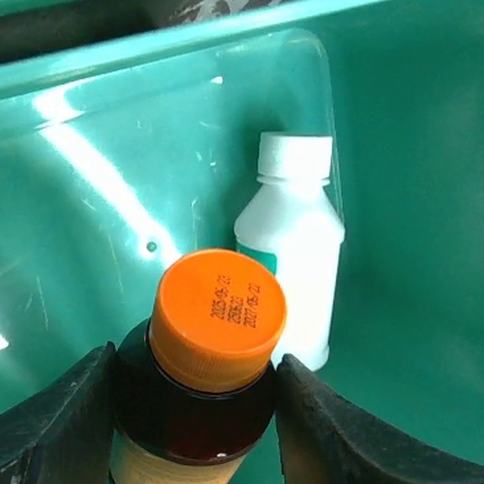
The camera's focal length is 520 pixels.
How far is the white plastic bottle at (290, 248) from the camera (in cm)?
21.5
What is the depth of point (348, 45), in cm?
21.6
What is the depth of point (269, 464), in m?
0.201
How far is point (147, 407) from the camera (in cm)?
12.2
